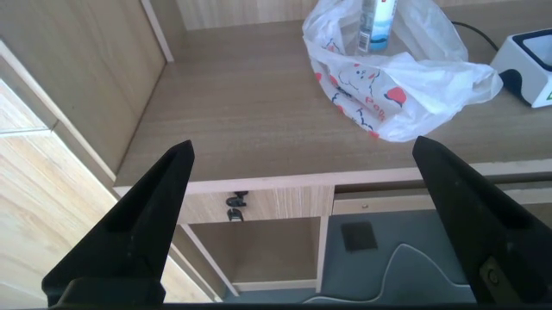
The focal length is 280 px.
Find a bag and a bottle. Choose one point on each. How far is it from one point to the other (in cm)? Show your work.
Bag: at (401, 90), depth ~ 36.5 cm
Bottle: at (382, 14), depth ~ 44.3 cm
Offset in the image plane ~ 14.2 cm
Depth offset = 44.3 - 36.5 = 7.8 cm
Total distance = sqrt(offset in the image plane**2 + depth offset**2) = sqrt(14.2**2 + 7.8**2) = 16.2 cm
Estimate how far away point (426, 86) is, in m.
0.348
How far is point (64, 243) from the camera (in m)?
0.531
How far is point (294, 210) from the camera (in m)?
0.488
